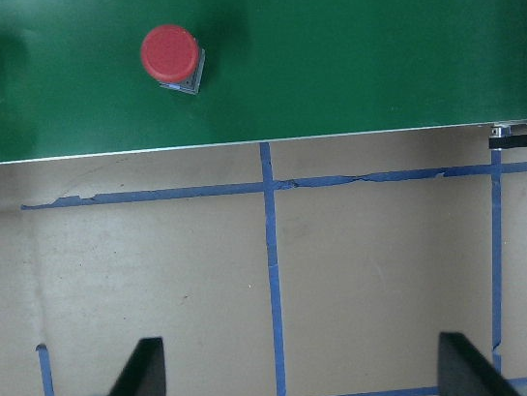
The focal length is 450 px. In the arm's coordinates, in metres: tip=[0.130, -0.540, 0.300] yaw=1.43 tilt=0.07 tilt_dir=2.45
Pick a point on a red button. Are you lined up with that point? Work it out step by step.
Red button: at (169, 51)
Spot straight below the gripper: (266, 224)
Error right in the image ≈ -0.070 m
Error up in the image ≈ 0.143 m
Image right, in the arm's axes = (cos(yaw), sin(yaw)) = (cos(1.43), sin(1.43)) = (0.140, 0.990)
Image up, in the arm's axes = (-sin(yaw), cos(yaw)) = (-0.990, 0.140)
Move = error right × image right + error up × image up = -0.070 × (0.140, 0.990) + 0.143 × (-0.990, 0.140) = (-0.151, -0.049) m
Goal = tip + move = (0.130, -0.540) + (-0.151, -0.049) = (-0.021, -0.589) m
Length of the move = √((-0.151)² + (-0.049)²) = 0.159 m
Lined up (within 0.02 m)? 0.159 ≥ 0.02, so no
